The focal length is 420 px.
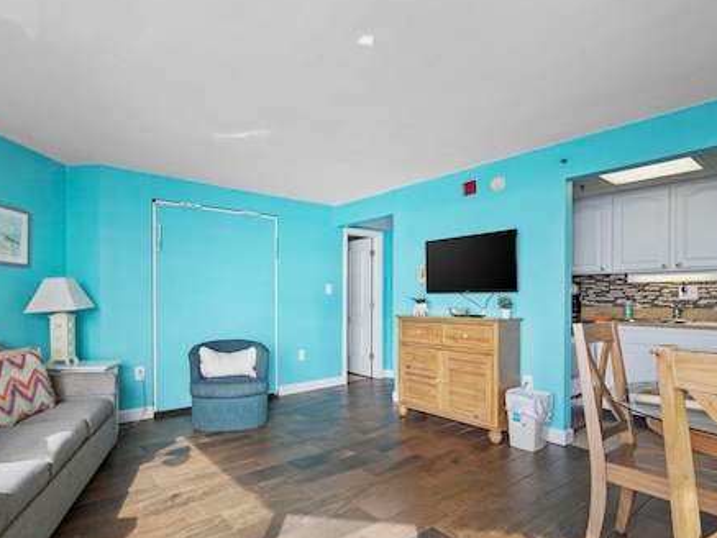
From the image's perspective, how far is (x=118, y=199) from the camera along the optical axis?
352 centimetres

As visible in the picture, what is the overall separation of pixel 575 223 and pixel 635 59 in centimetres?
283

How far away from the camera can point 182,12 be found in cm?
174

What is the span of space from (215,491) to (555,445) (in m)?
2.53

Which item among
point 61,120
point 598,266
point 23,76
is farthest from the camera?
point 598,266

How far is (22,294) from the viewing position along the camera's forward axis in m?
2.87

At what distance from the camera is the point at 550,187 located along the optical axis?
3539 millimetres

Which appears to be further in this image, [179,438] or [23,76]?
[179,438]

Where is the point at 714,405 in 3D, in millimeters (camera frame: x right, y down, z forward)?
(842, 339, 1136)

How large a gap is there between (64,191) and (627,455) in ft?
14.1

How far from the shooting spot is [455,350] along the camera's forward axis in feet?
11.8

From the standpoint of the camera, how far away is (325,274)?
16.9 feet

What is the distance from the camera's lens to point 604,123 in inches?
124

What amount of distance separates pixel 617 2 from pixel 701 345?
10.3ft

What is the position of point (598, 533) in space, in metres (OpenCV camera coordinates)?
(1.00, 1.14, 1.88)

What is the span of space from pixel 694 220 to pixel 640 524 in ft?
9.85

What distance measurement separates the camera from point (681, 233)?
4295mm

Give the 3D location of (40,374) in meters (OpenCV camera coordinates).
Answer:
(-1.99, 0.66, 2.32)

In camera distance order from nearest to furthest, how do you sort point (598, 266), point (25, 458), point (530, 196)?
point (25, 458) < point (530, 196) < point (598, 266)

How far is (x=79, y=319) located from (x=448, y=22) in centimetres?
344

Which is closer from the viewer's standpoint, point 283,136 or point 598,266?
point 283,136

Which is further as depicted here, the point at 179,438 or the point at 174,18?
the point at 179,438

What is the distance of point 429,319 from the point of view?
3.80 meters
